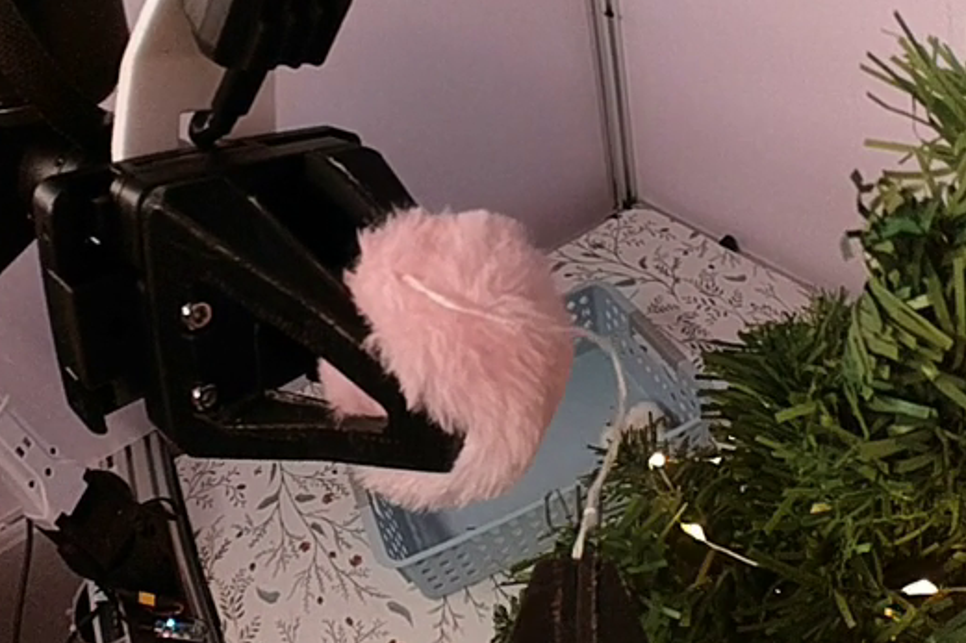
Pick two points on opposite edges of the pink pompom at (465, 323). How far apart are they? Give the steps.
True size ≈ 5.4 cm
Endpoints: (456, 213), (480, 499)
Size in pixels = √((480 - 456)² + (499 - 213)²) = 287 px
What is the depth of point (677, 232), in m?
0.834
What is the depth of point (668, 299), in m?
0.727
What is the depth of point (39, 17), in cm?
12.8
